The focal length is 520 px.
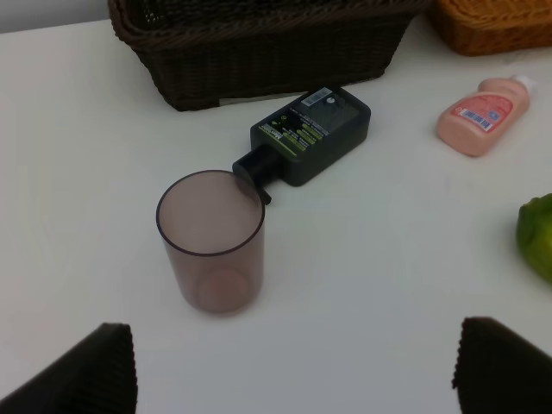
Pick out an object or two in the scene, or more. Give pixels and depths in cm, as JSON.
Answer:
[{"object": "orange-tan wicker basket", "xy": [491, 29], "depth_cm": 53.9}, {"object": "green oval fruit", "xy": [536, 236], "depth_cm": 39.5}, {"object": "dark brown woven wicker basket", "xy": [277, 60], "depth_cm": 50.2}, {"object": "dark green-black bottle", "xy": [311, 133], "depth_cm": 45.9}]

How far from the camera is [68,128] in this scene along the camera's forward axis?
518 millimetres

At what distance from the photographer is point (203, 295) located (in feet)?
1.188

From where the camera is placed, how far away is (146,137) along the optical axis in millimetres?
512

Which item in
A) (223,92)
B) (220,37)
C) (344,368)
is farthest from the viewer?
(223,92)

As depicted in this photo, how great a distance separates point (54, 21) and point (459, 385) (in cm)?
67.5

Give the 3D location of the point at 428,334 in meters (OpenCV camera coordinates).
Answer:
(0.108, 0.090, 0.386)

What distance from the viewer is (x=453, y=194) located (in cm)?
47.0

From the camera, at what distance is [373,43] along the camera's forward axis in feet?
1.692

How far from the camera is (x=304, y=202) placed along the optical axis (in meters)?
0.463

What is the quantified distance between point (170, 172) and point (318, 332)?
206mm

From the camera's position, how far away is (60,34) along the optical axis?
613 mm

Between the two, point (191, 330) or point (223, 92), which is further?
point (223, 92)

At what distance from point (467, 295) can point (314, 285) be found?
4.62 inches

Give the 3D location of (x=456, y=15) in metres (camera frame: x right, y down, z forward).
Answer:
(0.182, -0.202, 0.547)

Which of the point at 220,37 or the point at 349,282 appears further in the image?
the point at 220,37

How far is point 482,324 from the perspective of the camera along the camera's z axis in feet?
0.370

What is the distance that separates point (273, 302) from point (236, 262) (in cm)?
8.3
